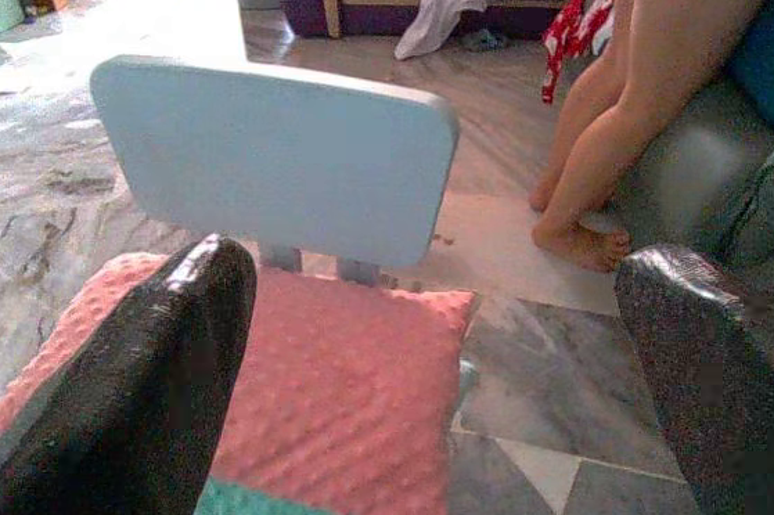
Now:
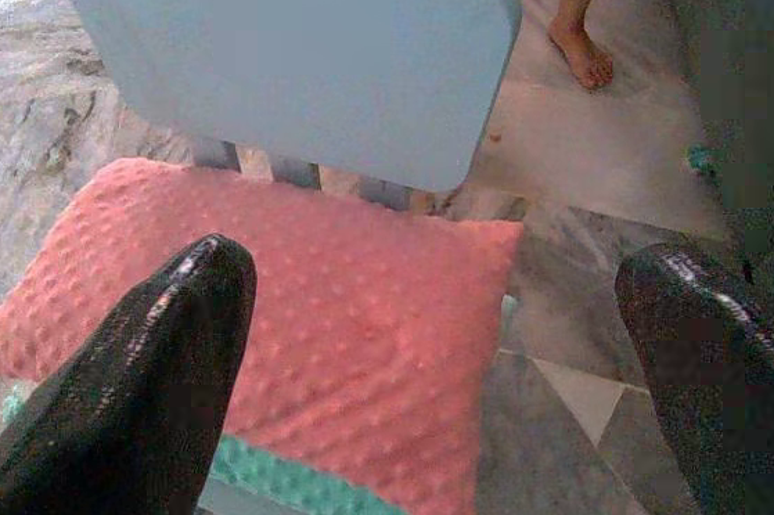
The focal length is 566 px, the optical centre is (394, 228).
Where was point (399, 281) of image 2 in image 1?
[374, 339]
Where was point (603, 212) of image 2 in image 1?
[548, 302]
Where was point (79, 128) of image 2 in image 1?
[58, 241]
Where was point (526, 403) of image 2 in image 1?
[492, 481]
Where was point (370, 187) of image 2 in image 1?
[346, 269]
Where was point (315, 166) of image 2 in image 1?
[298, 253]
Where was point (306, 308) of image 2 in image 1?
[297, 363]
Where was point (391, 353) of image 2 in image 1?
[370, 395]
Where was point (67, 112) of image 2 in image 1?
[47, 227]
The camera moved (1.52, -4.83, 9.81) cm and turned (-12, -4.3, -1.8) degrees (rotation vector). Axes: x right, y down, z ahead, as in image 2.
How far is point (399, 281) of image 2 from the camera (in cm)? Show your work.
Same point in image 1: (374, 339)
Lens distortion: small
With the camera's turn undone = (374, 339) rotated by (12, 4.3, 1.8) degrees = (415, 219)
Parallax in y = 219 − 281 = -62 px
Pixels from centre = 219 − 228 = -9 px
Depth = (focal length × move down − pixels from centre × move ahead) ÷ parallax = (566 × (-4.83) − (-9) × 9.81) ÷ (-62) = (-2733.78 − (-88.29)) ÷ (-62) = -2645.49 ÷ (-62) = 42.7 cm
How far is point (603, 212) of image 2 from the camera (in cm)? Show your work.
Same point in image 1: (548, 302)
Lens distortion: small
With the camera's turn undone = (548, 302) rotated by (12, 4.3, 1.8) degrees = (593, 189)
Parallax in y = 189 − 212 = -23 px
Pixels from centre = 189 − 228 = -39 px
Depth = (focal length × move down − pixels from centre × move ahead) ÷ parallax = (566 × (-4.83) − (-39) × 9.81) ÷ (-23) = (-2733.78 − (-382.59)) ÷ (-23) = -2351.19 ÷ (-23) = 102.2 cm
